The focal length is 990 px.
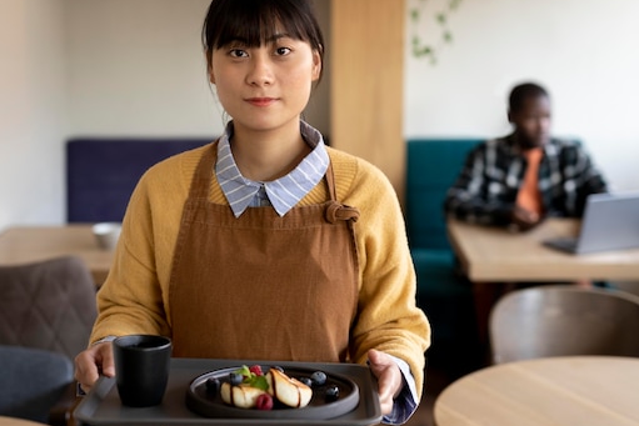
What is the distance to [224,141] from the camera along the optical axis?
4.86ft

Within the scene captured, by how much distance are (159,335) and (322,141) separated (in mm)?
373

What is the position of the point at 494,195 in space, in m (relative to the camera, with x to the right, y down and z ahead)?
(0.71, -0.07, 4.04)

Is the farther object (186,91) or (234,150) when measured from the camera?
(186,91)

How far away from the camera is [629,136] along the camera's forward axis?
4.78m

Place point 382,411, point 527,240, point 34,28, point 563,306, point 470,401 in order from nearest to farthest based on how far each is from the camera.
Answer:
point 382,411
point 470,401
point 563,306
point 527,240
point 34,28

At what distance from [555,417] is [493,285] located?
7.07 ft

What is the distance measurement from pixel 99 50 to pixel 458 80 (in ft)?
5.72

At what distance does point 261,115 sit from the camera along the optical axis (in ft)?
4.52

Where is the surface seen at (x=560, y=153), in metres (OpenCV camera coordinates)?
(0.98, -0.24, 4.07)

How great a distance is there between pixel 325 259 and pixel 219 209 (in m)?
0.17

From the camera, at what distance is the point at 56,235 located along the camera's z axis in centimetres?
376

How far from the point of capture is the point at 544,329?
2633 millimetres

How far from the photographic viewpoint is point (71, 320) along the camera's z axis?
283 centimetres

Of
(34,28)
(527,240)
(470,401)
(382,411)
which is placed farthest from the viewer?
(34,28)

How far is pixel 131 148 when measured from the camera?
476 cm

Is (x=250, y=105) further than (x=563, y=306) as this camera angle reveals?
No

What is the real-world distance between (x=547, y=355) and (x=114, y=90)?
2.89m

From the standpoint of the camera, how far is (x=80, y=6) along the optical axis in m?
4.77

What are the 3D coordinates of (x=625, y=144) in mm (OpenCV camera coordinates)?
(1468, -330, 4787)

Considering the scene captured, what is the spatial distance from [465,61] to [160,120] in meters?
1.51

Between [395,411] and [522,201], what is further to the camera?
[522,201]

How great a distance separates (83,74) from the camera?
483 cm
